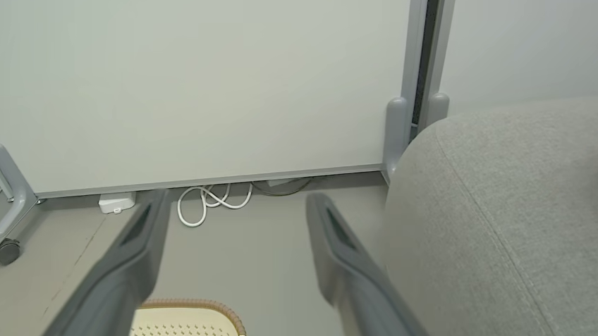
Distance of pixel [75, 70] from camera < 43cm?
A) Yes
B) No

B

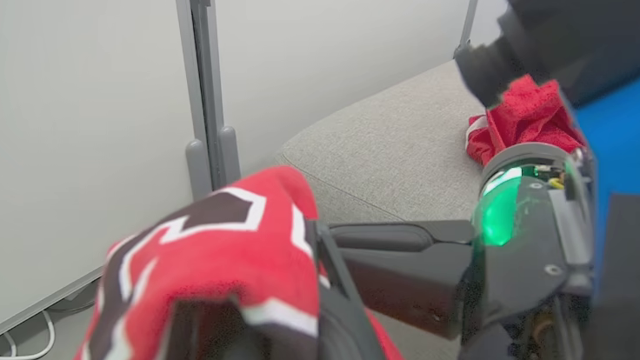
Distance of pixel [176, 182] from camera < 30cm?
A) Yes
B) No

B

